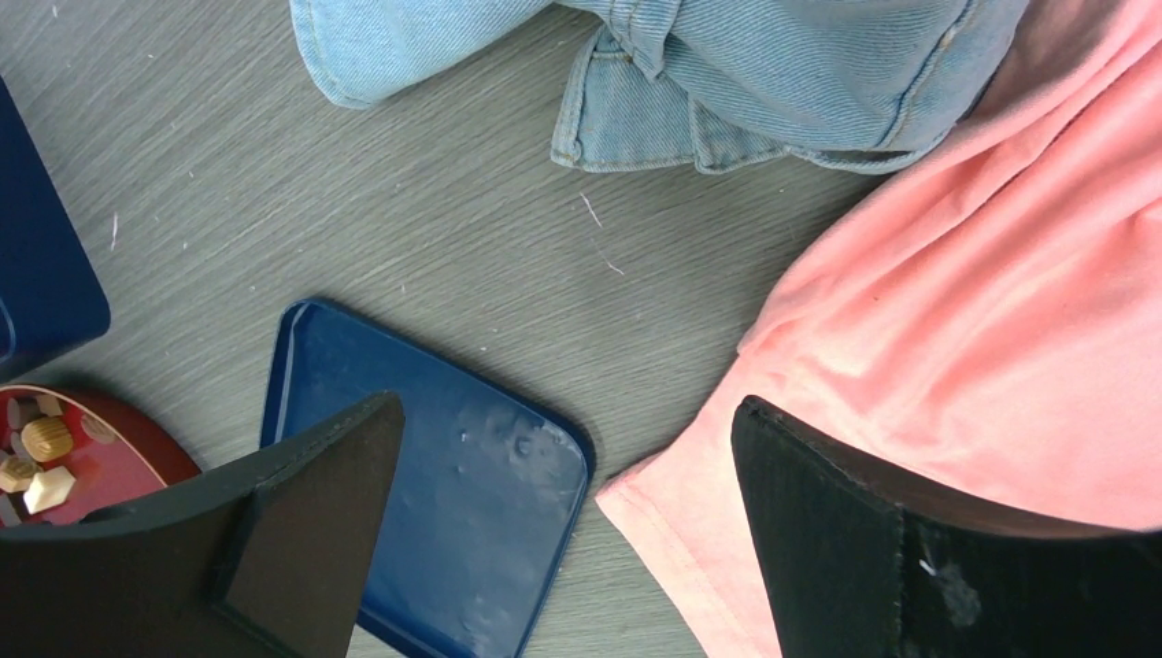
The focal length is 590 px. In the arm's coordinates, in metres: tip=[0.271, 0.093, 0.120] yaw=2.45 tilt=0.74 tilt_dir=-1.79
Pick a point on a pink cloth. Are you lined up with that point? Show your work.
Pink cloth: pixel (954, 339)
Spot straight below the gripper: (667, 324)
Error right in the image ≈ 0.103 m
Error up in the image ≈ 0.005 m, after correcting for the viewing angle (in raw pixels, the point is below the landing spot)
Image right, in the arm's axes = (cos(yaw), sin(yaw)) = (cos(2.45), sin(2.45)) = (-0.770, 0.638)
Image up, in the arm's axes = (-sin(yaw), cos(yaw)) = (-0.638, -0.770)
Move = error right * image right + error up * image up = 0.103 * (-0.770, 0.638) + 0.005 * (-0.638, -0.770) = (-0.082, 0.062) m
Target = tip + move = (0.271, 0.093) + (-0.082, 0.062) = (0.189, 0.155) m
Distance to move = sqrt((-0.082)^2 + 0.062^2) = 0.103 m
Lined up (within 0.02 m)? 0.103 >= 0.02, so no
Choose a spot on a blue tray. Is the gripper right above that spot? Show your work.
Blue tray: pixel (493, 472)
Spot straight below the gripper: (667, 324)
Error right in the image ≈ -0.085 m
Error up in the image ≈ -0.082 m
Image right, in the arm's axes = (cos(yaw), sin(yaw)) = (cos(2.45), sin(2.45)) = (-0.770, 0.638)
Image up, in the arm's axes = (-sin(yaw), cos(yaw)) = (-0.638, -0.770)
Move = error right * image right + error up * image up = -0.085 * (-0.770, 0.638) + (-0.082) * (-0.638, -0.770) = (0.118, 0.009) m
Target = tip + move = (0.271, 0.093) + (0.118, 0.009) = (0.389, 0.102) m
Distance to move = sqrt(0.118^2 + 0.009^2) = 0.118 m
Lined up (within 0.02 m)? 0.118 >= 0.02, so no
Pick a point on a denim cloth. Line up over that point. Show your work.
Denim cloth: pixel (720, 85)
Spot straight below the gripper: (667, 324)
Error right in the image ≈ 0.025 m
Error up in the image ≈ 0.084 m
Image right, in the arm's axes = (cos(yaw), sin(yaw)) = (cos(2.45), sin(2.45)) = (-0.770, 0.638)
Image up, in the arm's axes = (-sin(yaw), cos(yaw)) = (-0.638, -0.770)
Move = error right * image right + error up * image up = 0.025 * (-0.770, 0.638) + 0.084 * (-0.638, -0.770) = (-0.073, -0.049) m
Target = tip + move = (0.271, 0.093) + (-0.073, -0.049) = (0.198, 0.044) m
Distance to move = sqrt((-0.073)^2 + (-0.049)^2) = 0.088 m
Lined up already (within 0.02 m)? 0.088 >= 0.02, so no
